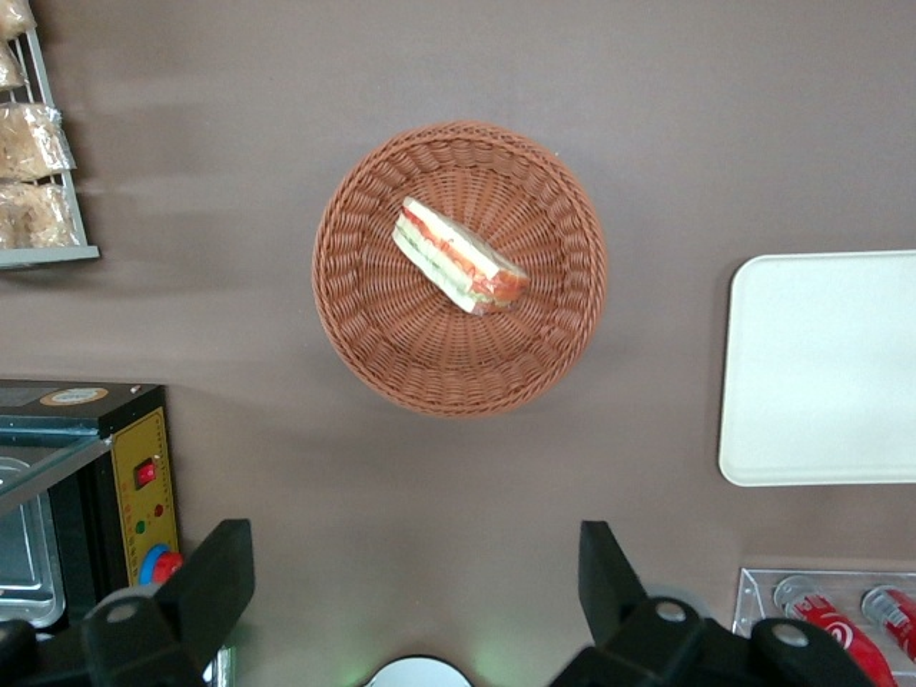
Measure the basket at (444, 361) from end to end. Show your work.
True size: about 29.1 cm
Opposite edges: (312, 269), (606, 269)
Apparent size = 606 - 312 = 294 px
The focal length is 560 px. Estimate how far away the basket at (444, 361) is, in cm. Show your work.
Distance from the camera = focal length * true size / apparent size = 560 * 29.1 / 294 = 55.4 cm
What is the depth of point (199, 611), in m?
0.118
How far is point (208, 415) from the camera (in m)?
0.655
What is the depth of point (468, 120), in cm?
51.6
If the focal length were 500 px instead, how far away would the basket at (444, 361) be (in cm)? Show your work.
Distance from the camera = focal length * true size / apparent size = 500 * 29.1 / 294 = 49.5 cm
